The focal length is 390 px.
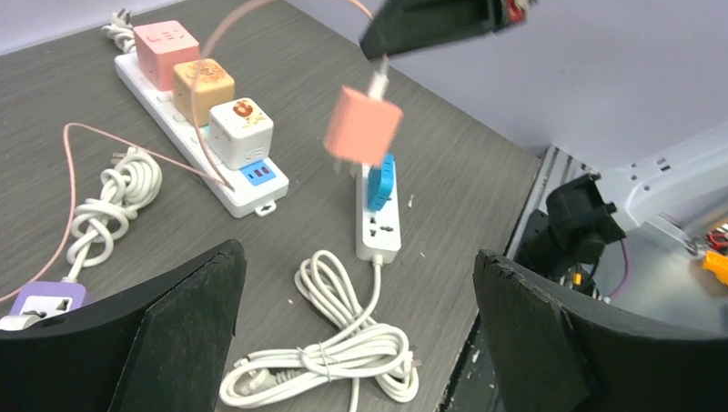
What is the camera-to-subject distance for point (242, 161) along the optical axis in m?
0.472

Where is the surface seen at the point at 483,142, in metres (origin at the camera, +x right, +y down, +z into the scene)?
(0.219, -0.117, 0.718)

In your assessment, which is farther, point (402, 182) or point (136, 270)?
point (402, 182)

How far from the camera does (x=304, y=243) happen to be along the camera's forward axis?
1.582 ft

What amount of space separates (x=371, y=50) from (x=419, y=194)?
1.179ft

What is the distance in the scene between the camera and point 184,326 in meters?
0.097

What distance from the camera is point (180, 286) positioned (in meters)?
0.097

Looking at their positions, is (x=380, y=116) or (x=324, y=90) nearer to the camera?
(x=380, y=116)

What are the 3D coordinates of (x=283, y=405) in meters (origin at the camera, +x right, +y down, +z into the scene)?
(-0.076, 0.188, 0.369)

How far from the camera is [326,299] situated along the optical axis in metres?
0.420

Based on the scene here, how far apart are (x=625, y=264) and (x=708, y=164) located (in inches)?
11.26

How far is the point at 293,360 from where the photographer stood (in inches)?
14.12

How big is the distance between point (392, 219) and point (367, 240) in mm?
51

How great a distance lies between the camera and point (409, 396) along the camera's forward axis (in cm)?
39.7

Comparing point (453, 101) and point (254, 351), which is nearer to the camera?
point (254, 351)

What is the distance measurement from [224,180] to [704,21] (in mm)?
696

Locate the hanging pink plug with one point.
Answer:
(362,125)

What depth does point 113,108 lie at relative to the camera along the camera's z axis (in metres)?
0.521
